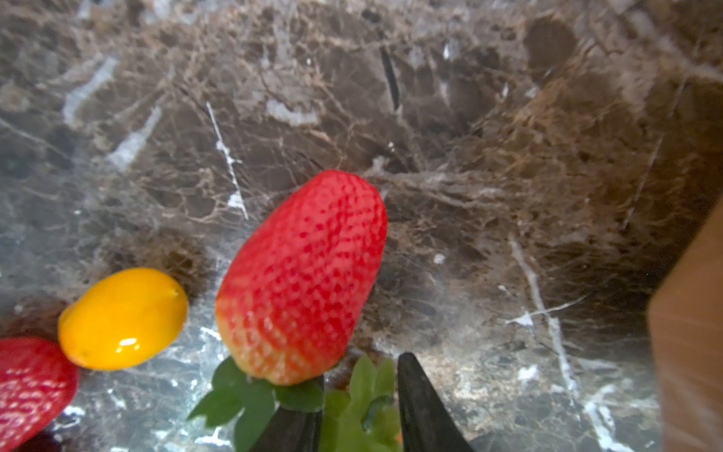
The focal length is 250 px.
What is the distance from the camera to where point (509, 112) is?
8.2cm

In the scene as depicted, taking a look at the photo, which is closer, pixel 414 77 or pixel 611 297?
pixel 414 77

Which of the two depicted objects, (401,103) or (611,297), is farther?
(611,297)

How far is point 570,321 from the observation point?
0.105 m

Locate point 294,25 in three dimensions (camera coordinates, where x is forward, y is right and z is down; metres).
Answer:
(0.072, -0.019, -0.053)

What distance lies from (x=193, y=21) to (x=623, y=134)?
13.9 cm

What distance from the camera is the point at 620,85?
8.1 cm

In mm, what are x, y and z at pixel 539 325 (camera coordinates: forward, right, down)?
(105, 74, 39)

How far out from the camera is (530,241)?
9.4 centimetres

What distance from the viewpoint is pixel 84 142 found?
0.078 m

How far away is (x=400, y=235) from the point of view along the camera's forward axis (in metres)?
0.091

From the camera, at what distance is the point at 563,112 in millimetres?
82

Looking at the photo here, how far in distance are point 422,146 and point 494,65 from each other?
0.101ft

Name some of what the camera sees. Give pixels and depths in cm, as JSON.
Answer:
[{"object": "red plastic strawberry", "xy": [301, 274], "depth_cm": 6.5}]

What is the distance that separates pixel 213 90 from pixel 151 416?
0.127m

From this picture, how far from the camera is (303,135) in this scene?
80 mm

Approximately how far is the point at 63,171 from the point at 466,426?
0.593 ft

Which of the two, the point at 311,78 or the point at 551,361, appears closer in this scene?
the point at 311,78
